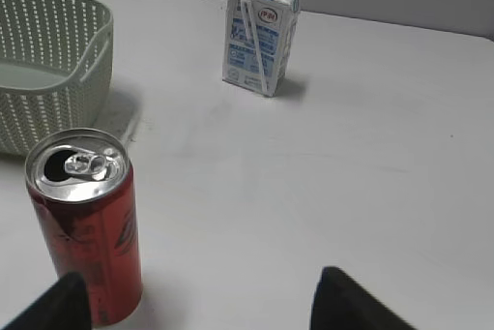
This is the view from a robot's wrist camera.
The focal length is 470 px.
> How far is the can near 78,169 from the end of the gripper fingers, in cm? Leave out the unit.
14.7
